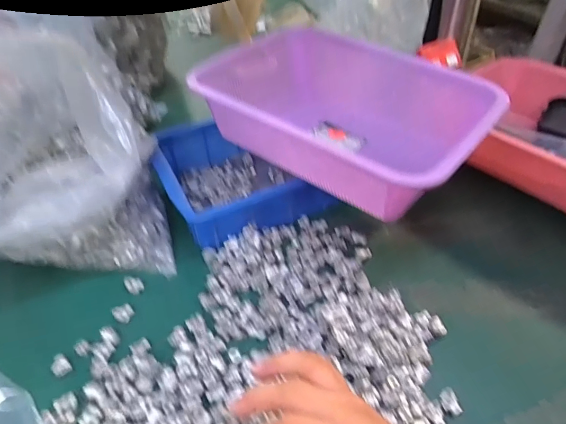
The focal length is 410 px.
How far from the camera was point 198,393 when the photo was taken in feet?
1.153

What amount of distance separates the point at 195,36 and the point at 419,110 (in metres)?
0.628

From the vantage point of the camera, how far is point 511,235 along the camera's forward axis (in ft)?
1.559

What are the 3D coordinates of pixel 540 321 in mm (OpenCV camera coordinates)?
(250, 106, 400)

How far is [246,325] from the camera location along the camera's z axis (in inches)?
15.62

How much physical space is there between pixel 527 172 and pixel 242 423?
42.0 cm

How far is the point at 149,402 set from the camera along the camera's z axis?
0.350 meters

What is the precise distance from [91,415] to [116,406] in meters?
0.020

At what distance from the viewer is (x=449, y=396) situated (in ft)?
1.128

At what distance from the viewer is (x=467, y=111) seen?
1.462 ft

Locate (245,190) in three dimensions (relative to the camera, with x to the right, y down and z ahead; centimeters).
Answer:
(-4.9, -2.8, 54.0)

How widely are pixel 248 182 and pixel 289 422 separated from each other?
0.353 meters

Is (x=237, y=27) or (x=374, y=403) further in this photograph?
(x=237, y=27)

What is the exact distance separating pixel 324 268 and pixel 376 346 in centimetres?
10.9

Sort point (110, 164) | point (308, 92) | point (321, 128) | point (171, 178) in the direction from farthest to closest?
point (308, 92) → point (321, 128) → point (171, 178) → point (110, 164)

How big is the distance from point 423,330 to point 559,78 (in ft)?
1.429

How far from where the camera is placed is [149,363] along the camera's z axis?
0.372m

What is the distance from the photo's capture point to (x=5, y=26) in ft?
1.678

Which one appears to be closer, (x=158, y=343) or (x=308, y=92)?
(x=158, y=343)

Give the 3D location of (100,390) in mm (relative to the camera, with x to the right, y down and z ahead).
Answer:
(-158, 155, 357)

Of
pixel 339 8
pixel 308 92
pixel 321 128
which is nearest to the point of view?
pixel 321 128

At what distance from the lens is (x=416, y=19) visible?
0.666 meters

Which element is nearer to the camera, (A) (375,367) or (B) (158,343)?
(A) (375,367)
